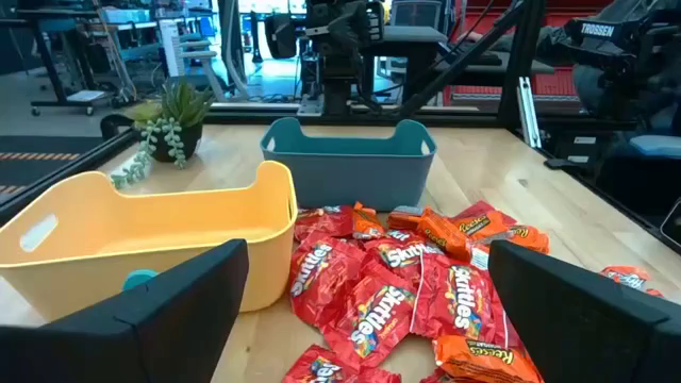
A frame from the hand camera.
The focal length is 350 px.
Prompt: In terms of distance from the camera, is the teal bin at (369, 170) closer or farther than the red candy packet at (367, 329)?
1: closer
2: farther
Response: 2

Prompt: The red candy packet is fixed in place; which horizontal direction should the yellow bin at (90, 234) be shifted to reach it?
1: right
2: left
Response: 1

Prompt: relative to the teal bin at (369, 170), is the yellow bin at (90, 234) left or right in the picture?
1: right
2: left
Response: 2

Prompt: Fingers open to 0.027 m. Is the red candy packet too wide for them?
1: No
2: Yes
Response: 2

